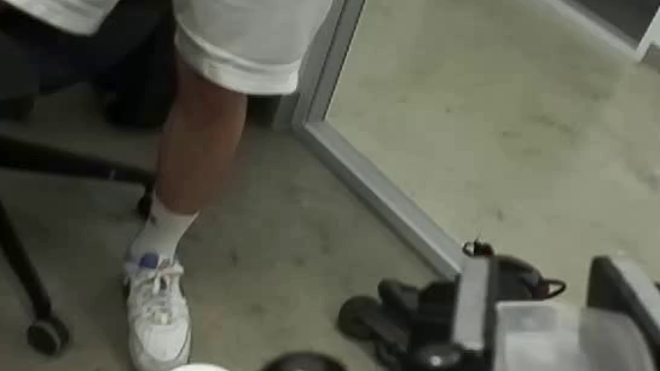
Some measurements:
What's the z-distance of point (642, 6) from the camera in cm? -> 272 centimeters
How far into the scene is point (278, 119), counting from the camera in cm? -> 221 centimeters
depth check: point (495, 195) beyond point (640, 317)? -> yes
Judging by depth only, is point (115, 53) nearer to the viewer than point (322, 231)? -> yes
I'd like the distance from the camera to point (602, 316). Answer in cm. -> 16 centimeters
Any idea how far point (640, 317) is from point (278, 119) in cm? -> 208 centimeters
